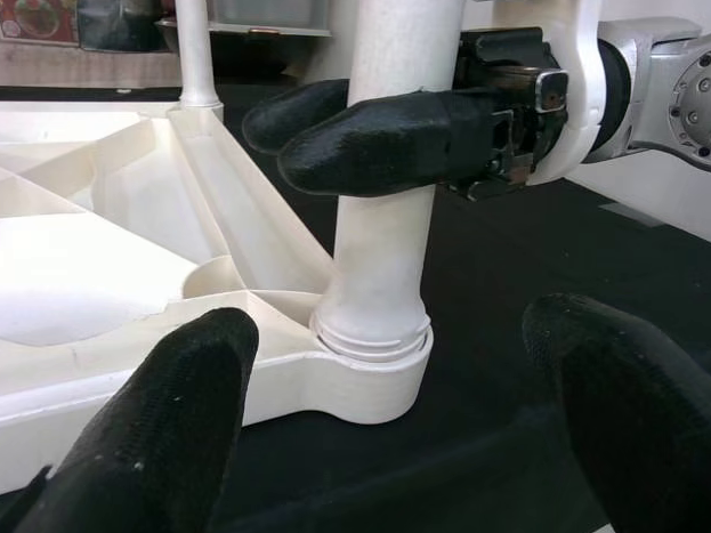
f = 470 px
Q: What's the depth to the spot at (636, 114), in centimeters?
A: 19.7
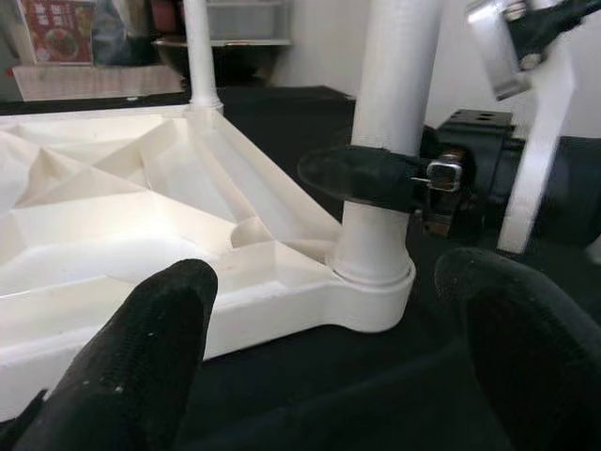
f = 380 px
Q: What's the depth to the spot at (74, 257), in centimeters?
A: 29.4
